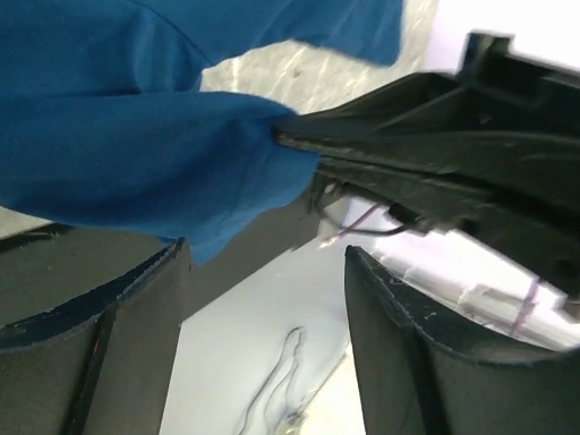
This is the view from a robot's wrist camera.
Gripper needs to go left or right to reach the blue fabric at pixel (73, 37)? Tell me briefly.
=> Left, that's it.
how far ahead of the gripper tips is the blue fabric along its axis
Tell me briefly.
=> About 98 millimetres.
